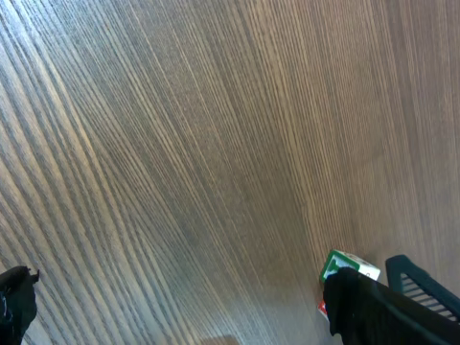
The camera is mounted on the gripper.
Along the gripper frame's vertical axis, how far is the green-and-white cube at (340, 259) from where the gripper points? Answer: down 11.2 cm
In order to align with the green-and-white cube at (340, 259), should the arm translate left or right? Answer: right
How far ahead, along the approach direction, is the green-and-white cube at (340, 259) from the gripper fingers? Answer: about 13.7 cm
